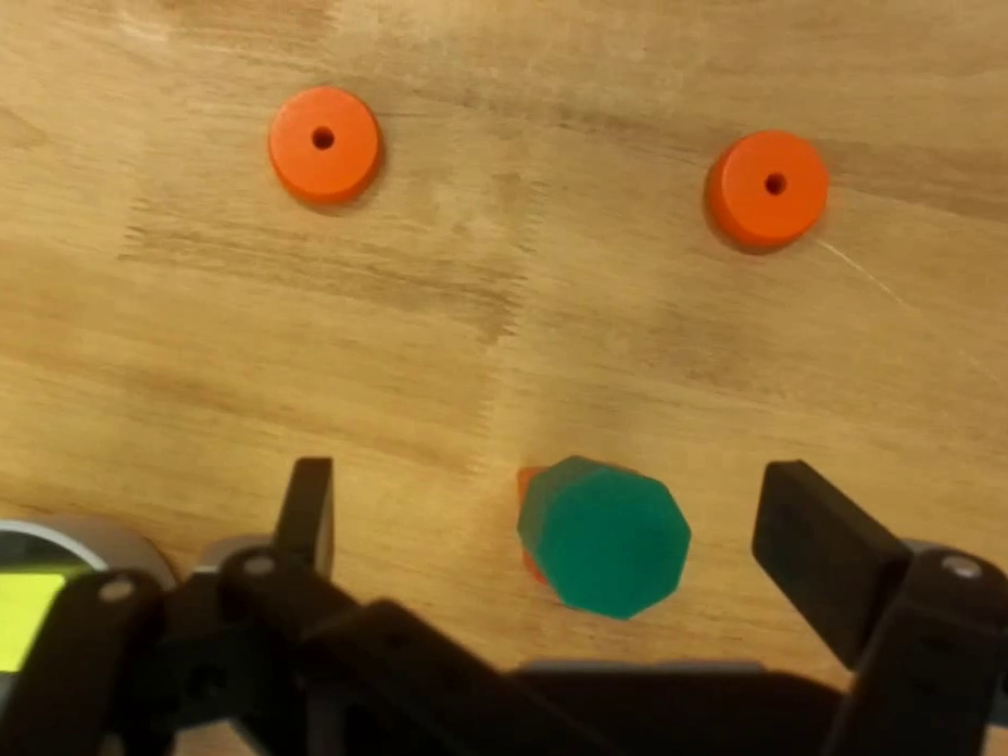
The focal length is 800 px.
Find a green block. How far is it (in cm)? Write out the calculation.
Location: (604, 541)
Opposite edges: (581, 609), (618, 466)
Span in the image = √((618 - 581)² + (609 - 466)²) = 148 px
Real span ≈ 3.8 cm
Depth = focal length · real span / span in the image = 800 · 3.8 / 148 = 20.5 cm
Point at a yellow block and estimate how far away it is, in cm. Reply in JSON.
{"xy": [7, 621], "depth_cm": 23.0}
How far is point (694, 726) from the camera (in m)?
0.087
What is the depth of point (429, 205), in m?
0.269
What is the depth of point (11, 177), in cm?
26.9
